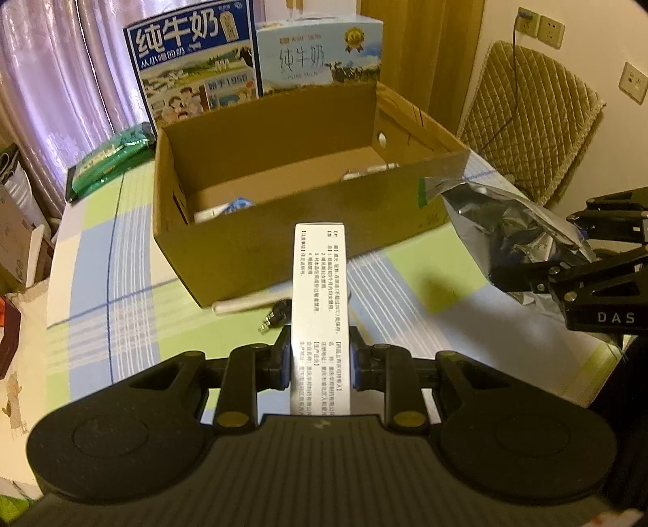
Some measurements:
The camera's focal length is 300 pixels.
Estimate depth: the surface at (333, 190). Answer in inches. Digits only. 10
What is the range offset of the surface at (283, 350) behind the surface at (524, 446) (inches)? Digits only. 3
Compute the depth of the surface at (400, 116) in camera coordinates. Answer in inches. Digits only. 15
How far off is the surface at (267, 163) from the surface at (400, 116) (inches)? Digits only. 9
